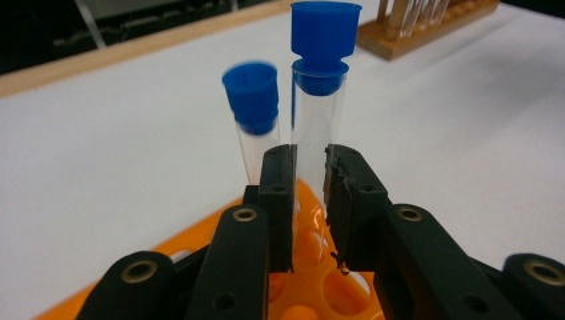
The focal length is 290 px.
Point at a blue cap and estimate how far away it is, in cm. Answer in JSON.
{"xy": [249, 79], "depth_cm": 7.9}
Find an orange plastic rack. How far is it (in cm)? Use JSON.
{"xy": [316, 294], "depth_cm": 9.2}
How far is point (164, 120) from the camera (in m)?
0.26
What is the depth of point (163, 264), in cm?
6.0
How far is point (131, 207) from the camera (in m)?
0.19
